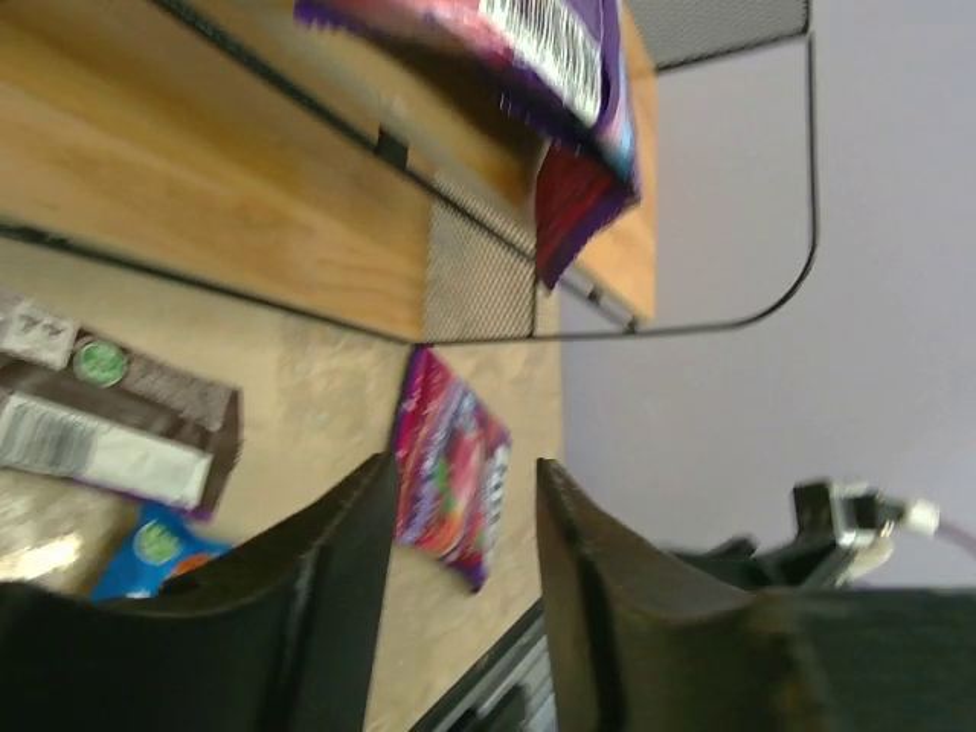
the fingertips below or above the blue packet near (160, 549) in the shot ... above
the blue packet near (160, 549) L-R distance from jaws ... 5 inches to the left
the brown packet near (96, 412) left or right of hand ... left
